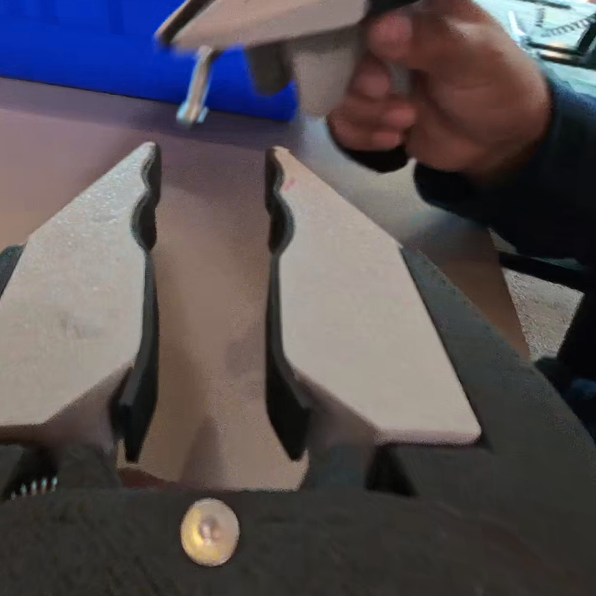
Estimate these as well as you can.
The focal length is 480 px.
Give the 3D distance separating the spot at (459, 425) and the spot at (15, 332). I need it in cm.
Around 6.5 cm
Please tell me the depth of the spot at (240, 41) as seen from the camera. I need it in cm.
Around 14.2 cm
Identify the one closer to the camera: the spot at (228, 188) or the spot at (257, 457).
The spot at (257, 457)
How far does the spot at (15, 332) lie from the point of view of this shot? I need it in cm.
Around 7.3 cm
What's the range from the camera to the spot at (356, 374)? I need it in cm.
Around 7.6 cm
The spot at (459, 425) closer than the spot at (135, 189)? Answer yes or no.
Yes
